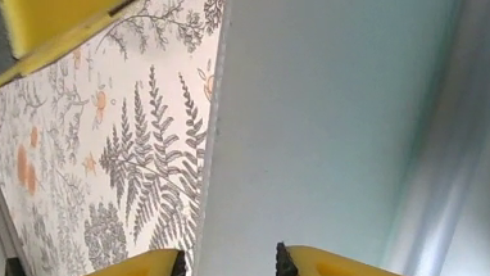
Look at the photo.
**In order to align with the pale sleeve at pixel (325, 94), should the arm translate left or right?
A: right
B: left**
A: right

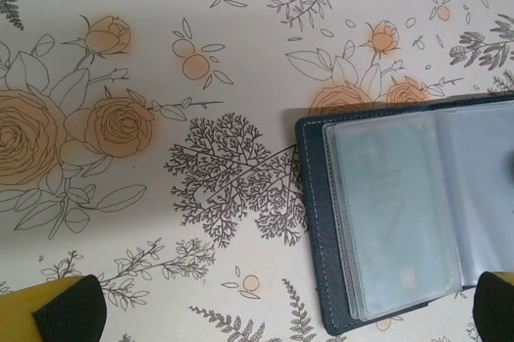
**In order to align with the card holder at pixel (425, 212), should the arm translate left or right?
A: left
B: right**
B: right

